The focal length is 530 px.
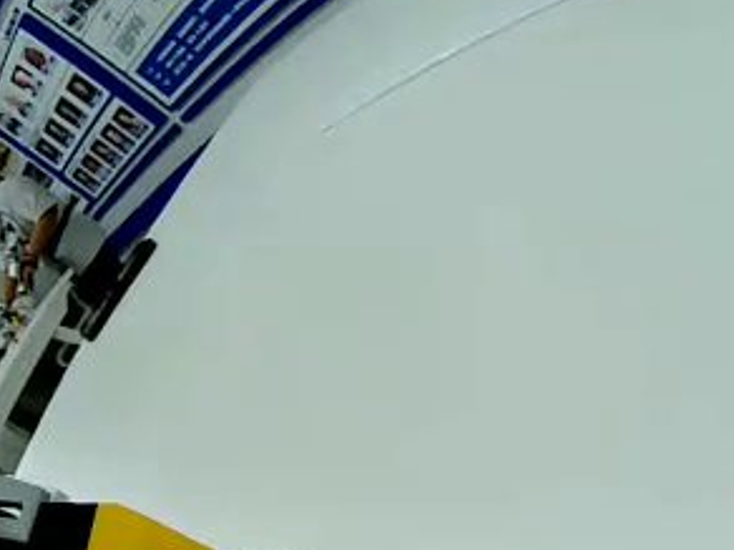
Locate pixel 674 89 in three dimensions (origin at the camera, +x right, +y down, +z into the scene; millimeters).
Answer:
(121, -78, 175)

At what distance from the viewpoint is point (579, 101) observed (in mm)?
213

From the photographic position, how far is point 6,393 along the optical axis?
5.361 ft

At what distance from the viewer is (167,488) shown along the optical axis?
0.759 ft

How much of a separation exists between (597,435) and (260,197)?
373mm

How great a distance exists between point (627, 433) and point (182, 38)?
2652mm

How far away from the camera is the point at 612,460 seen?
10.7 cm

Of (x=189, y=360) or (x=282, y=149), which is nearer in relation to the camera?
(x=189, y=360)

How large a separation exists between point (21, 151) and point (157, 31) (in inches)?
63.26

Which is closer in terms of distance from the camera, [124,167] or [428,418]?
[428,418]

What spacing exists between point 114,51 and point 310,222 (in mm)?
2672

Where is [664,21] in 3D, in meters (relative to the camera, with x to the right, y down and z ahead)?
(0.147, -0.130, 0.209)

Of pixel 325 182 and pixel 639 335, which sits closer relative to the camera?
pixel 639 335

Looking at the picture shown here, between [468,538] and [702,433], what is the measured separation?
62 millimetres

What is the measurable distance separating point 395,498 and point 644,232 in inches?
4.25

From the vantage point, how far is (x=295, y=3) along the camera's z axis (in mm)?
2085

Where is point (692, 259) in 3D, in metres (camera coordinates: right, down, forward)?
(0.089, -0.009, 0.127)

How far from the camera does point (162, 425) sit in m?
0.284

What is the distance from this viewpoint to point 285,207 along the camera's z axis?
376 millimetres

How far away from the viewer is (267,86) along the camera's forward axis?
88.1cm

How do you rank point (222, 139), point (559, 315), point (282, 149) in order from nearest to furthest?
point (559, 315)
point (282, 149)
point (222, 139)

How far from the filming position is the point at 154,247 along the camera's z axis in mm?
652

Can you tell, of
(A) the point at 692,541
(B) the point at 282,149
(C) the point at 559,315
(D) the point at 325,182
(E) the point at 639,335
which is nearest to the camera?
(A) the point at 692,541
